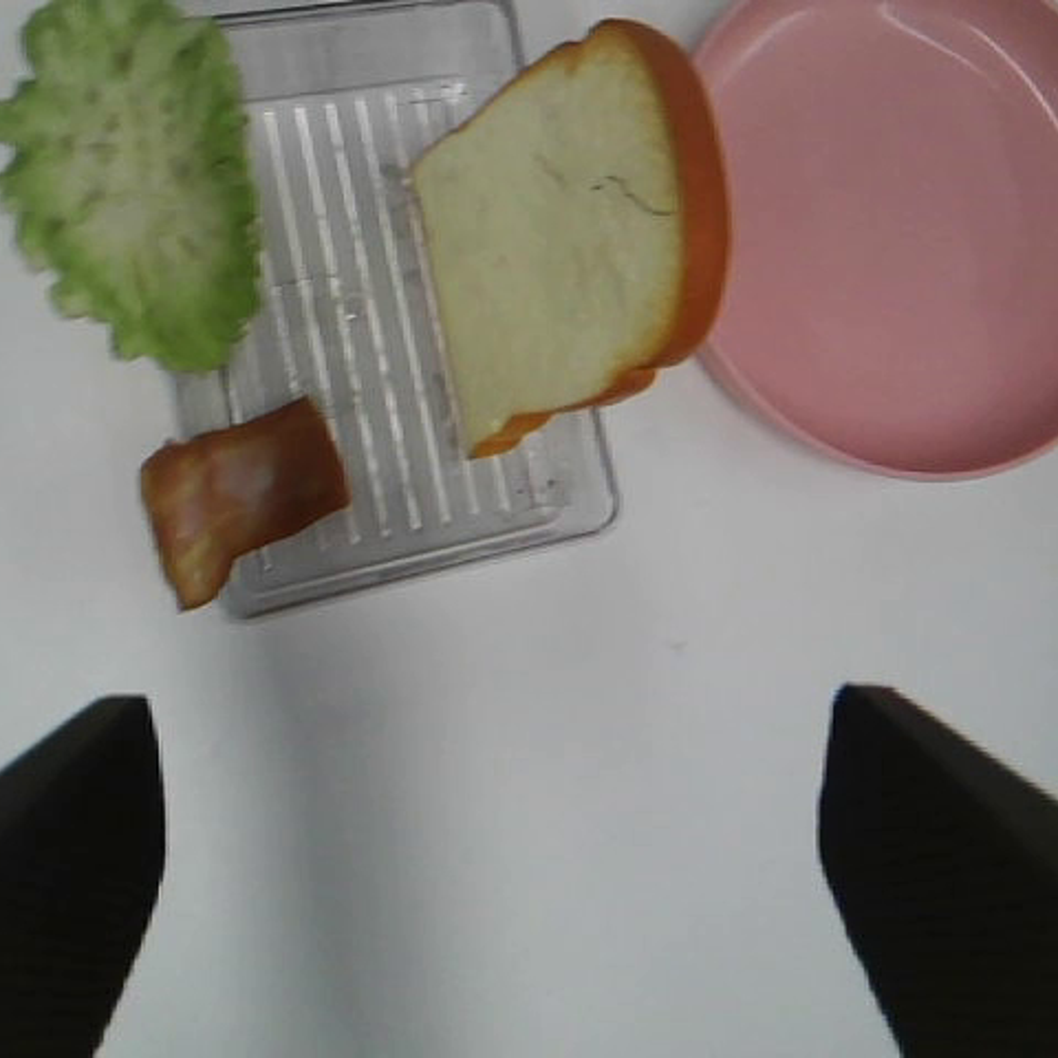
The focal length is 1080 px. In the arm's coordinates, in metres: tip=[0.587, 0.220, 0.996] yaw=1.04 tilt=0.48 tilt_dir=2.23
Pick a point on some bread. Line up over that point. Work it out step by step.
Bread: pixel (574, 203)
Spot straight below the gripper: (327, 626)
Gap right in the image ≈ 0.062 m
Gap up in the image ≈ 0.128 m
Image right, in the arm's axes = (cos(yaw), sin(yaw)) = (cos(1.04), sin(1.04)) = (0.506, 0.862)
Image up, in the arm's axes = (-sin(yaw), cos(yaw)) = (-0.862, 0.506)
Move = gap right × image right + gap up × image up = 0.062 × (0.506, 0.862) + 0.128 × (-0.862, 0.506) = (-0.079, 0.118) m
Target = tip + move = (0.587, 0.220) + (-0.079, 0.118) = (0.508, 0.338) m
Length of the move = √((-0.079)² + 0.118²) = 0.142 m
Already lined up (within 0.02 m)? 0.142 ≥ 0.02, so no
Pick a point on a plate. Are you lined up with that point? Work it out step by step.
Plate: pixel (942, 164)
Spot straight below the gripper: (327, 626)
Gap right in the image ≈ 0.242 m
Gap up in the image ≈ 0.188 m
Image right, in the arm's axes = (cos(yaw), sin(yaw)) = (cos(1.04), sin(1.04)) = (0.506, 0.862)
Image up, in the arm's axes = (-sin(yaw), cos(yaw)) = (-0.862, 0.506)
Move = gap right × image right + gap up × image up = 0.242 × (0.506, 0.862) + 0.188 × (-0.862, 0.506) = (-0.040, 0.304) m
Target = tip + move = (0.587, 0.220) + (-0.040, 0.304) = (0.547, 0.524) m
Length of the move = √((-0.040)² + 0.304²) = 0.307 m
Lined up (within 0.02 m)? 0.307 ≥ 0.02, so no
